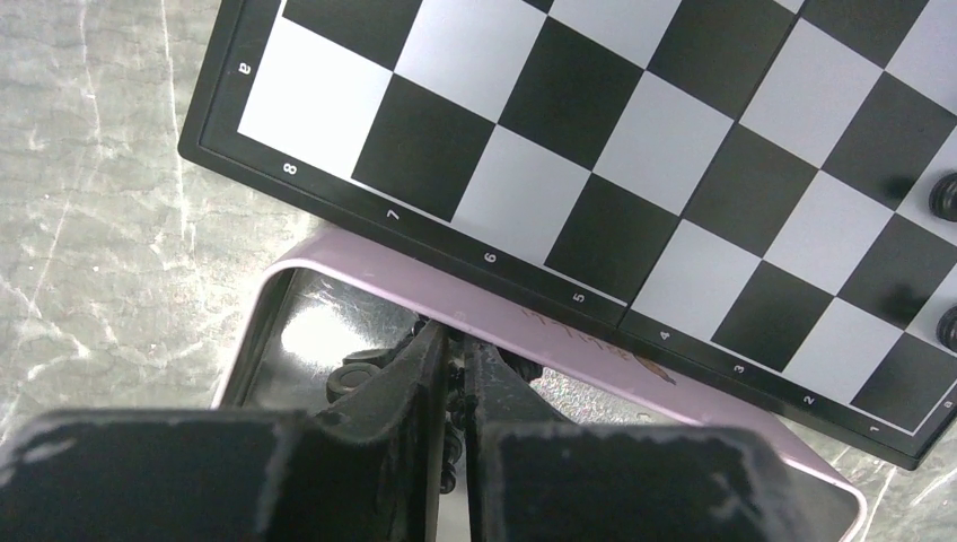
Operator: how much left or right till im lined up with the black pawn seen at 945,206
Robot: Right 0.15m
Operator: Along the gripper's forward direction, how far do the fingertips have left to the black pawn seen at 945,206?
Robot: 0.03m
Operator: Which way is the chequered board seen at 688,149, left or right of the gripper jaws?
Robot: Right
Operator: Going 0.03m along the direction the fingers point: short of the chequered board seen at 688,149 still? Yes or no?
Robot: Yes
